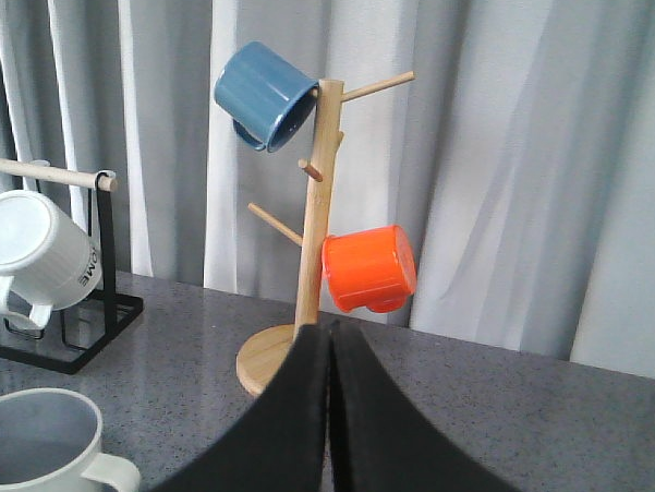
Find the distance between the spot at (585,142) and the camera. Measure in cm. 55.3 cm
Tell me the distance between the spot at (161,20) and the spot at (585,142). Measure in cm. 47.9 cm
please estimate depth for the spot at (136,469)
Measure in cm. 31.9 cm
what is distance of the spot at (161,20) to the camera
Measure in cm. 60.5 cm
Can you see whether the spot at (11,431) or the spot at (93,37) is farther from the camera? the spot at (93,37)
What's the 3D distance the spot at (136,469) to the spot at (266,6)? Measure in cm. 46.2 cm
